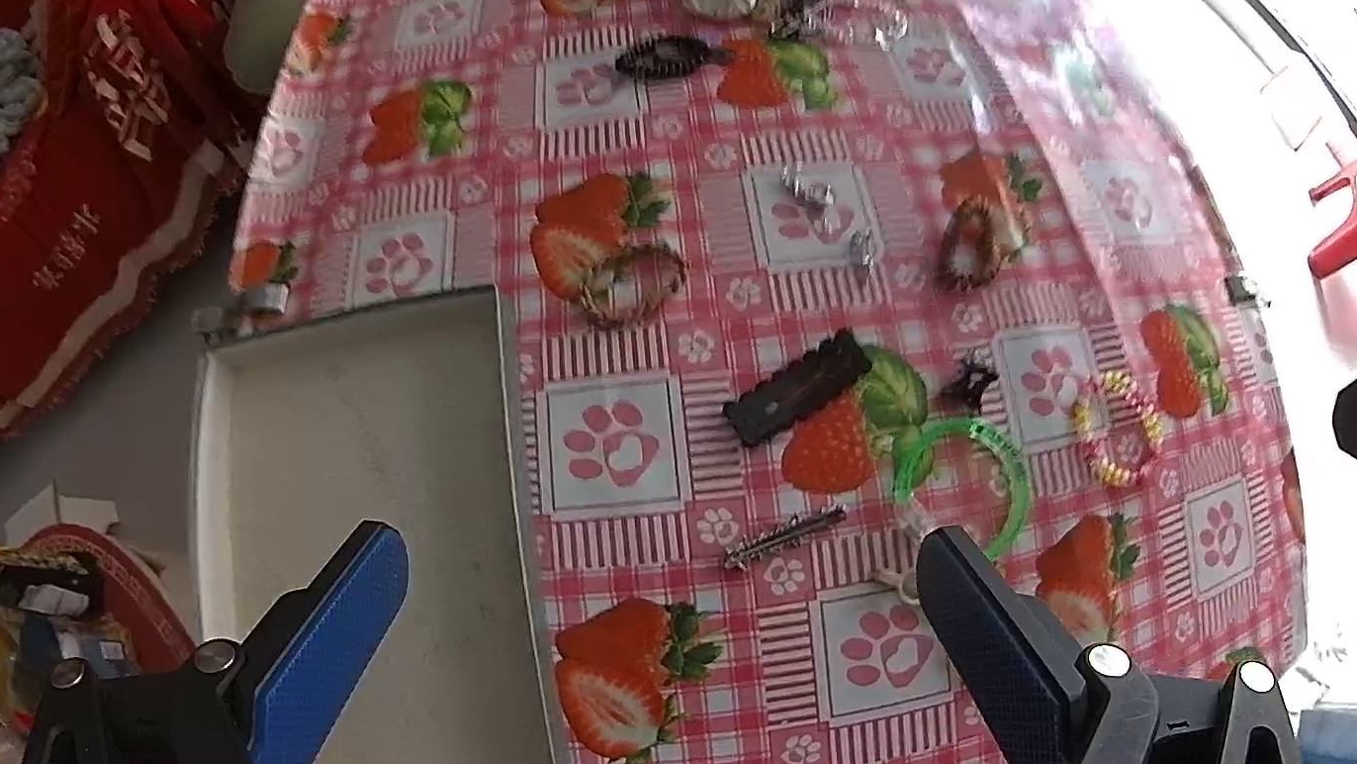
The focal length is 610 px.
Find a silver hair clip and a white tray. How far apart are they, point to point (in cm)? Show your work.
Silver hair clip: pixel (808, 522), depth ~ 28.6 cm
White tray: pixel (385, 415), depth ~ 31.8 cm
Offset in the image plane ~ 23.2 cm
Depth offset = 31.8 - 28.6 = 3.2 cm
Distance = sqrt(offset in the image plane**2 + depth offset**2) = sqrt(23.2**2 + 3.2**2) = 23.4 cm
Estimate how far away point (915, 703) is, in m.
0.256
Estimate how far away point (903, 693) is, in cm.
25.8
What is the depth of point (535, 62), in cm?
40.8
